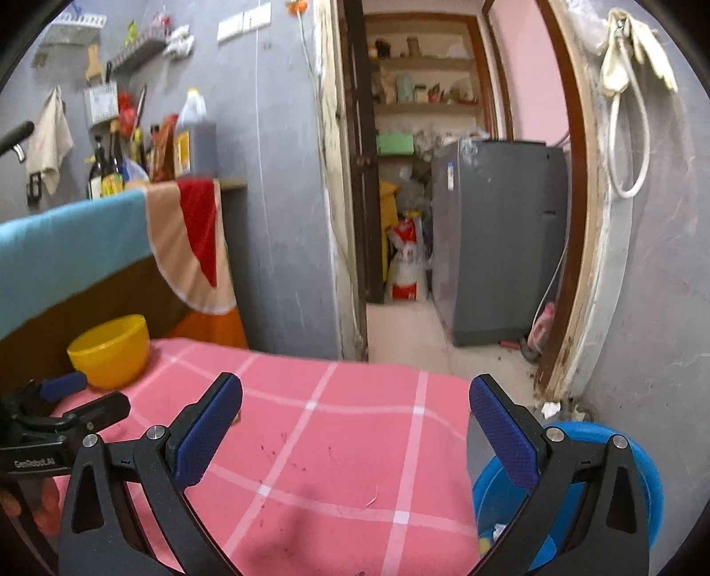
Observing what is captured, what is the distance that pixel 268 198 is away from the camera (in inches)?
23.20

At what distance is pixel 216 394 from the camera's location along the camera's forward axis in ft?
0.289

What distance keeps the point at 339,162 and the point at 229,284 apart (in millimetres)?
351

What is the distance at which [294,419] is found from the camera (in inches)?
8.88

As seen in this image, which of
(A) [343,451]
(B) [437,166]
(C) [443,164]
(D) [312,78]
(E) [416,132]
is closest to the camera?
(A) [343,451]

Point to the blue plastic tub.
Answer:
[651,487]

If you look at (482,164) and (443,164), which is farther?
(443,164)

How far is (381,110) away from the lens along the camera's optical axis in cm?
147.7

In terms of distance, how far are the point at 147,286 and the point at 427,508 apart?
1.526ft

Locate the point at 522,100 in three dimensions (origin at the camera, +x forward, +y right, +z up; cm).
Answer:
(93.9, 88.8, 102.1)

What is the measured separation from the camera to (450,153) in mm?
840

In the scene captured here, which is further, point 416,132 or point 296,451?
point 416,132

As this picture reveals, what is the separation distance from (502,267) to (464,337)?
325mm

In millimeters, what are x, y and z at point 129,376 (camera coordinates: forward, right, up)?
(239, -273, -100)

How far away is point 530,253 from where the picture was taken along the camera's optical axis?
852mm

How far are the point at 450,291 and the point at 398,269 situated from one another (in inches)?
18.48

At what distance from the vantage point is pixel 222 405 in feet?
0.293

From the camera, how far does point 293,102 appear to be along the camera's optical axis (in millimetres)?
490
